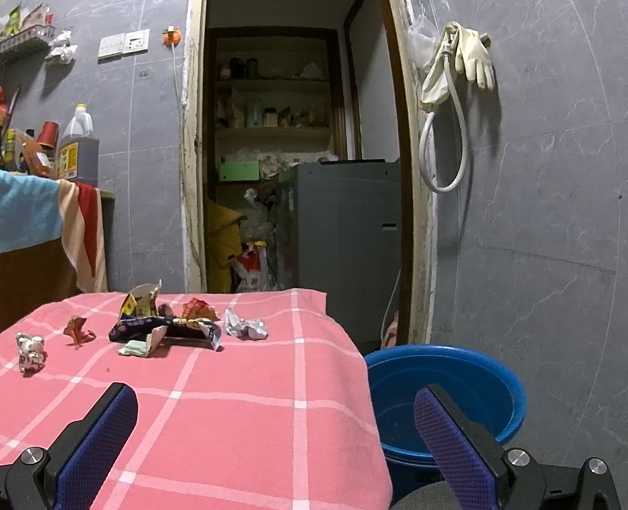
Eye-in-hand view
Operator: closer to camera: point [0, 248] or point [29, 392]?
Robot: point [29, 392]
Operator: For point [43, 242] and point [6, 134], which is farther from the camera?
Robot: point [6, 134]
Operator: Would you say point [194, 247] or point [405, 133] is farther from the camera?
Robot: point [405, 133]
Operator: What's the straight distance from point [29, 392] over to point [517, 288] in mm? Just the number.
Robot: 965
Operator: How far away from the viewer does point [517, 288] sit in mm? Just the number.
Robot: 745
